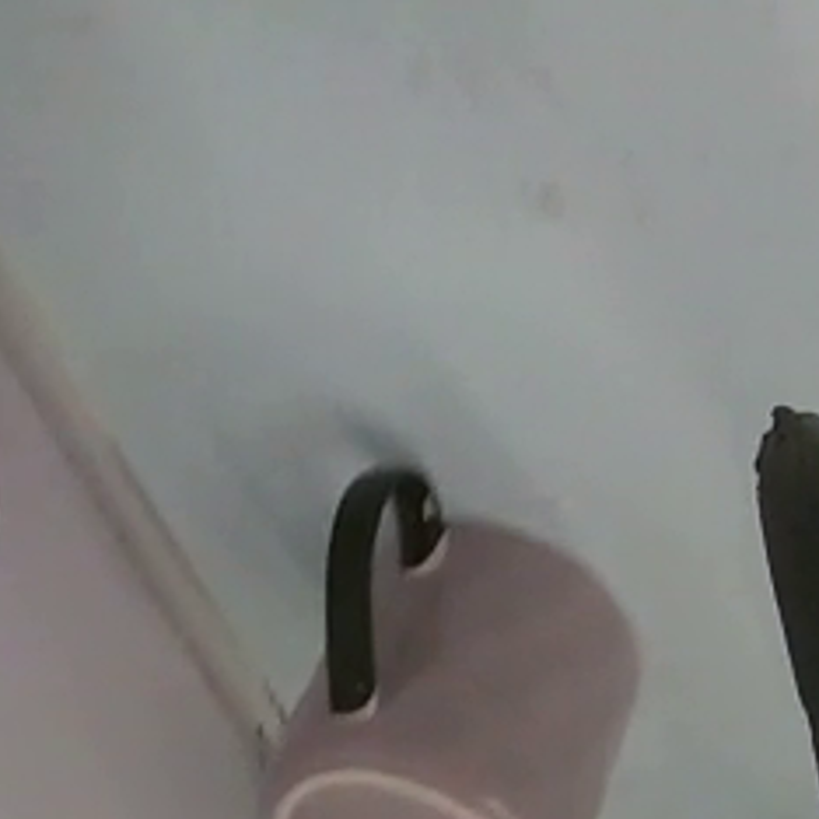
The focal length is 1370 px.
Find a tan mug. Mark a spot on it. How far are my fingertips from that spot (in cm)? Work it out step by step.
Where the fingertips would meet: at (376, 435), depth: about 14.9 cm
Tan mug: at (463, 715), depth: about 34.3 cm
Forward = object depth - fingertip depth = 34.3 - 14.9 = 19.4 cm
Right of the fingertips: about 1.9 cm
Down from the fingertips: about 9.3 cm
Total distance = sqrt(forward^2 + right^2 + down^2) = sqrt(19.4^2 + 1.9^2 + 9.3^2) = 21.6 cm
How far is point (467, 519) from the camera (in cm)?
40.0
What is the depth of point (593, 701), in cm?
36.9
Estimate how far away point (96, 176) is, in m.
0.387
